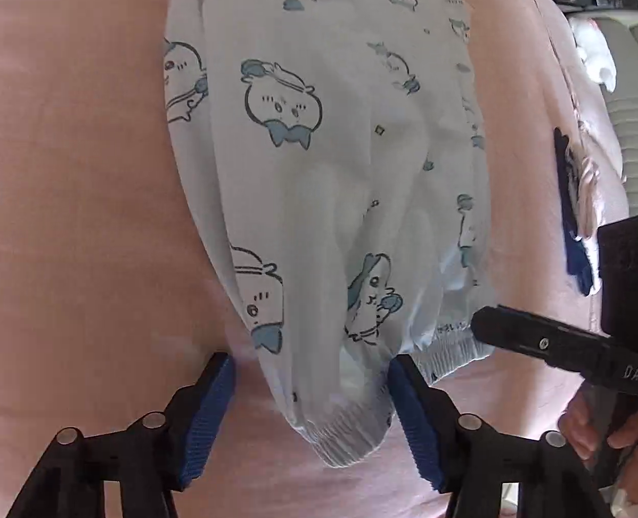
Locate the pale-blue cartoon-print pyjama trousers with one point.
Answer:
(315, 142)

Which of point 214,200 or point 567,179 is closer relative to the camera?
point 214,200

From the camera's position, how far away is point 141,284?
10.4 centimetres

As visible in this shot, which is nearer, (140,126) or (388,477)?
(140,126)

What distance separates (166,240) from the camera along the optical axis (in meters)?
0.110

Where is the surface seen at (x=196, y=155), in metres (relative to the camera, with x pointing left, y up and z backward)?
(0.048, 0.041, -0.114)

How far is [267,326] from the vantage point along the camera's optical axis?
0.114 m

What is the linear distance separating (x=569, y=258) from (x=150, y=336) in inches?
19.68

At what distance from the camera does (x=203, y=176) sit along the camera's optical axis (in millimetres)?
115

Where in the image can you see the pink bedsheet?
(34, 183)

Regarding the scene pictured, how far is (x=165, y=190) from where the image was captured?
4.28 inches

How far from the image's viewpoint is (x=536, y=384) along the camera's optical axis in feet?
1.003

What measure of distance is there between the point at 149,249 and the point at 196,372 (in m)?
0.052

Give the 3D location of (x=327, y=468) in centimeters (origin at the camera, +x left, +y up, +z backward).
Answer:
(-0.6, -11.4, -14.6)

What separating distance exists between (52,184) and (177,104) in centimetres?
5.7

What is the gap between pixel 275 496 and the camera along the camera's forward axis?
0.130 metres

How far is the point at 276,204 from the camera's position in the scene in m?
0.113

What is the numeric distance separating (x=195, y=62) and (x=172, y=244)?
0.244 ft
